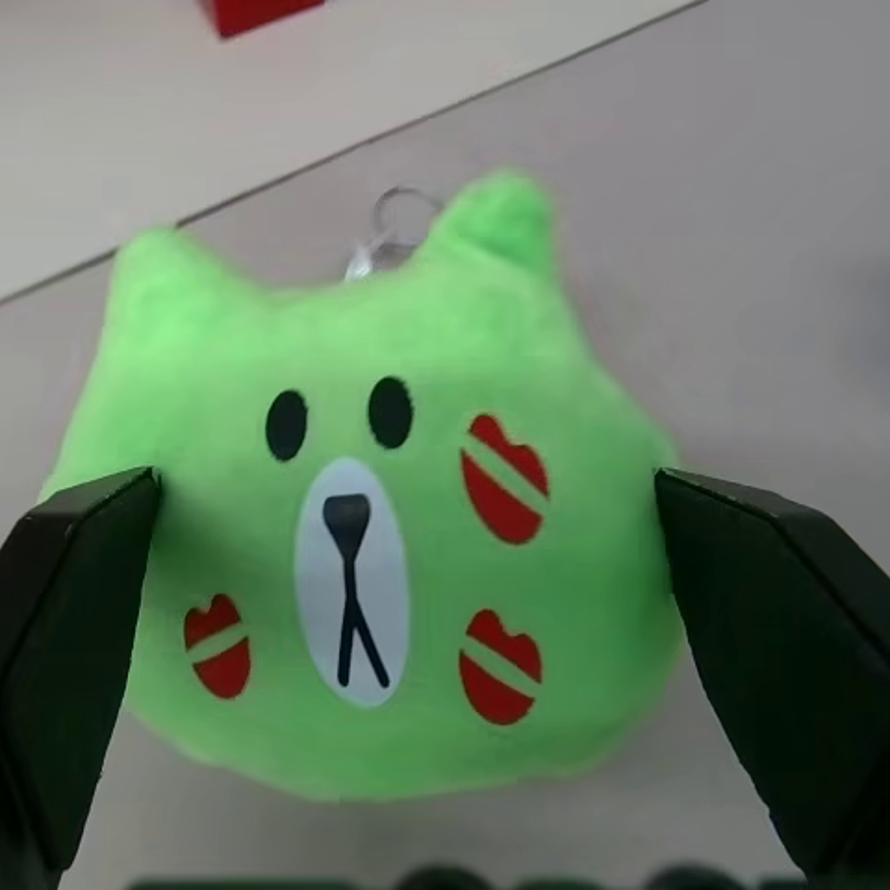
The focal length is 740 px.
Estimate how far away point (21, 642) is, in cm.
6.2
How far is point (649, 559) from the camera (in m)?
0.097
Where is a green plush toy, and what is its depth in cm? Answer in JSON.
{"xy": [406, 597], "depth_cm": 9.3}
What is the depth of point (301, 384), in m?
0.101
